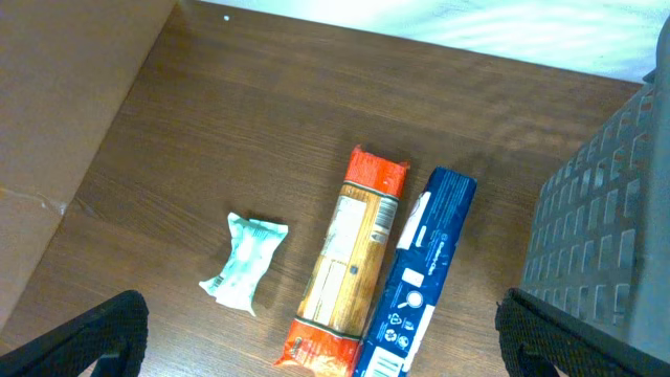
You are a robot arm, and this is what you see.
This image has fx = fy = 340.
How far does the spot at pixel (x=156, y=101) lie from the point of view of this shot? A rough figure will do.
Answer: approximately 0.57 m
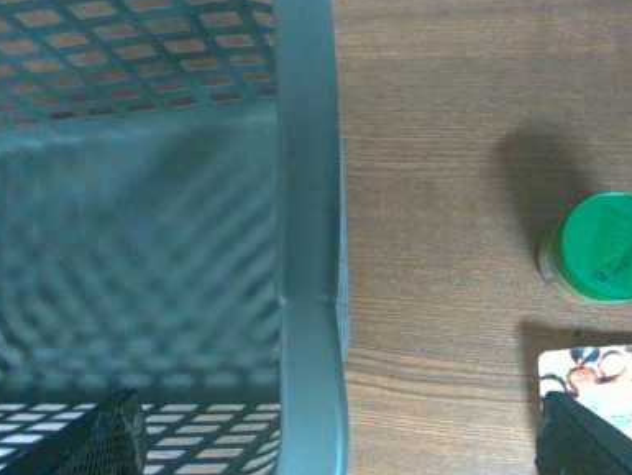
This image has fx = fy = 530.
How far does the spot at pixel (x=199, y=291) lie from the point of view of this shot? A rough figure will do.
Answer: approximately 0.43 m
